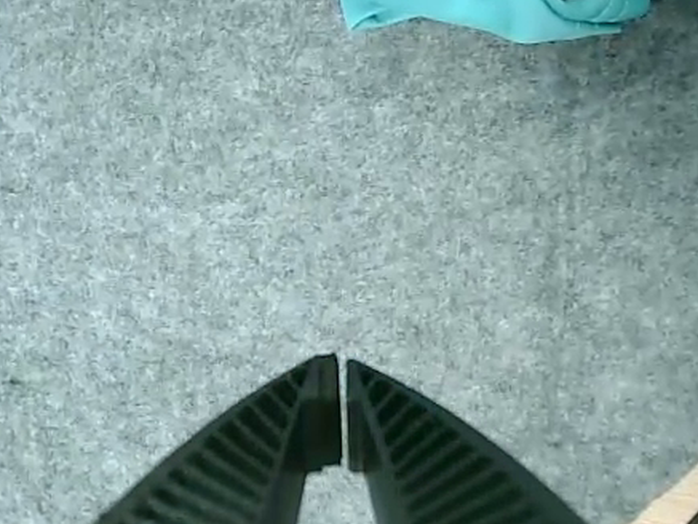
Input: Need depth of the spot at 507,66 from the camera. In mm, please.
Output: Roughly 224 mm.
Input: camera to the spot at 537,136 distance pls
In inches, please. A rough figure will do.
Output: Roughly 9 in.
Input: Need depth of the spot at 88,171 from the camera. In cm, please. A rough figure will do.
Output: Roughly 28 cm.
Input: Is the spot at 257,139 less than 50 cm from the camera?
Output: Yep.
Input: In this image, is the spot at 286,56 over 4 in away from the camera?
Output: Yep.
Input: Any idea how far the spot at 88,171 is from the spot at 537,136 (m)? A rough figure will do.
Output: Roughly 0.17 m.
